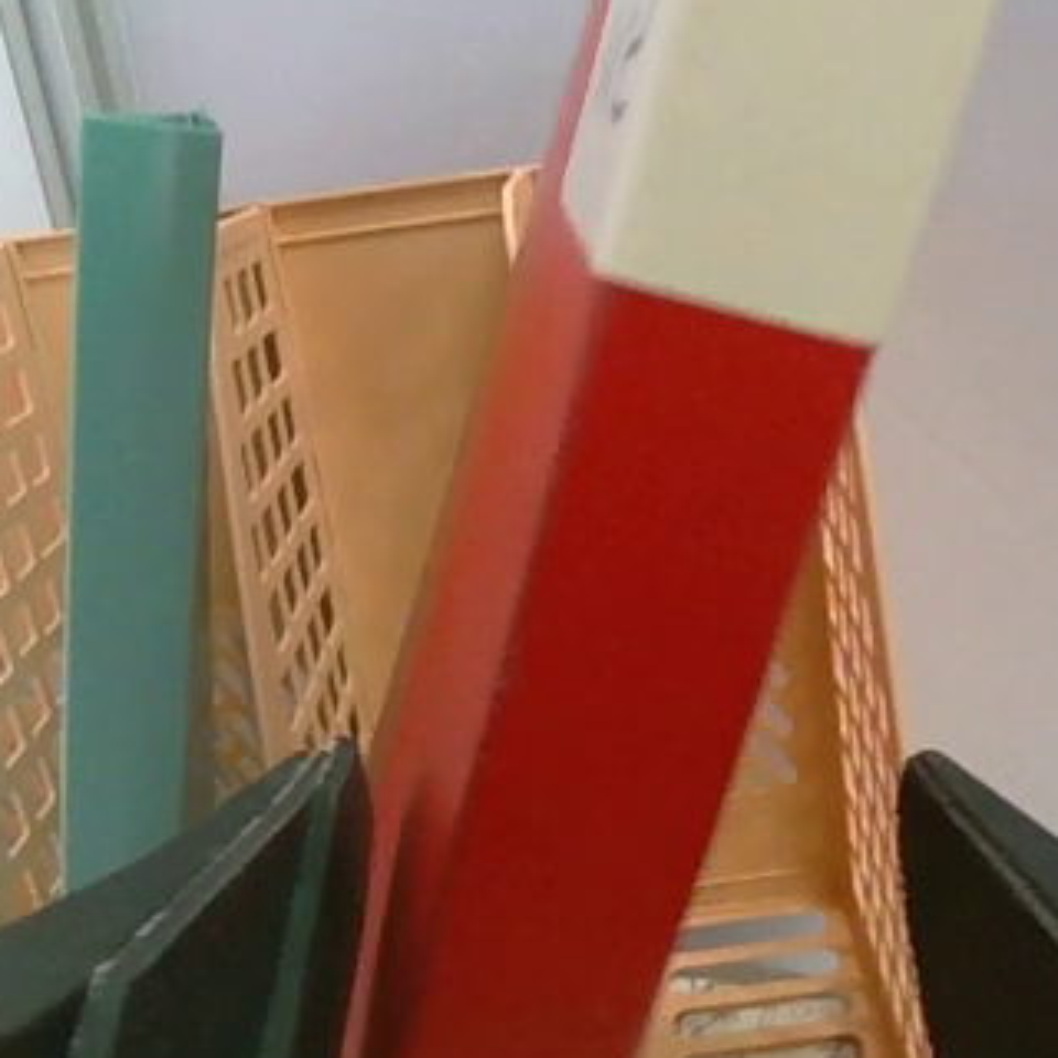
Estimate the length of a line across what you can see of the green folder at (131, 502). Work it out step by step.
True size ≈ 1.9 cm
Edges: (71, 500), (203, 505)
Apparent size = √((203 - 71)² + (505 - 500)²) = 132 px
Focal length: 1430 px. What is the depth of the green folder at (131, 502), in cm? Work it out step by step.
Distance from the camera = focal length · true size / apparent size = 1430 · 1.9 / 132 = 20.6 cm
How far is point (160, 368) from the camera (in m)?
0.216
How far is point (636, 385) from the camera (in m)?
0.090
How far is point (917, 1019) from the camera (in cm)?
42.0
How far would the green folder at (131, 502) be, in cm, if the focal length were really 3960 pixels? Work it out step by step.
Distance from the camera = focal length · true size / apparent size = 3960 · 1.9 / 132 = 57.0 cm
